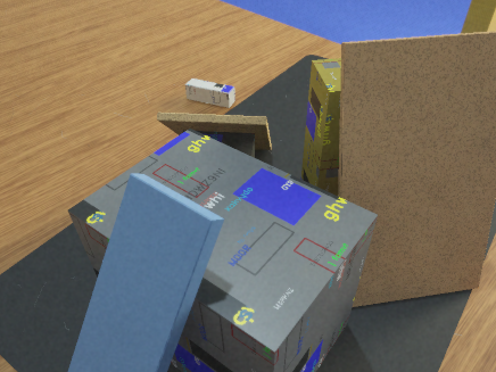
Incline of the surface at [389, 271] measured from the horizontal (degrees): 70
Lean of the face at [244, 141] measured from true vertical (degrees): 90
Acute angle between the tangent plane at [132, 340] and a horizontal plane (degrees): 53
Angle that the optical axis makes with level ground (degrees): 42
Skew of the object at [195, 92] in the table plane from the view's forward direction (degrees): 67
